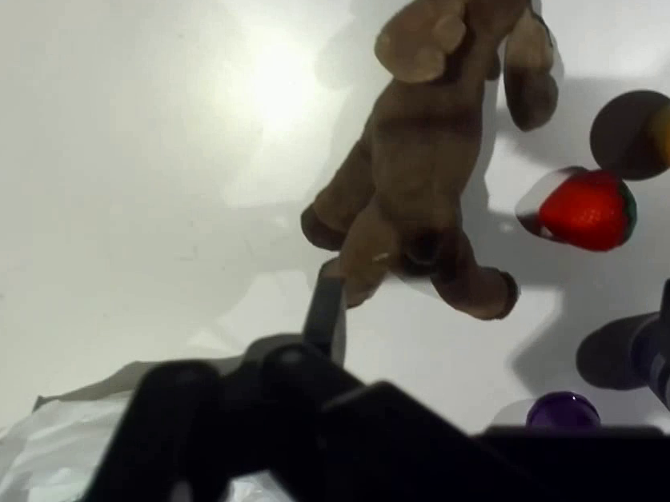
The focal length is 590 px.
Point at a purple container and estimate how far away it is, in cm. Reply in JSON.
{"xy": [563, 411], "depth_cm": 35.6}
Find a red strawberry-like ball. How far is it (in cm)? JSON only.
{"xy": [588, 211], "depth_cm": 30.7}
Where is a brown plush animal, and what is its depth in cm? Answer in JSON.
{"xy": [382, 217], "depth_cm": 26.7}
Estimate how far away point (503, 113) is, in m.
0.338
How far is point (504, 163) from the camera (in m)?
0.343
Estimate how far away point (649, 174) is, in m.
0.341
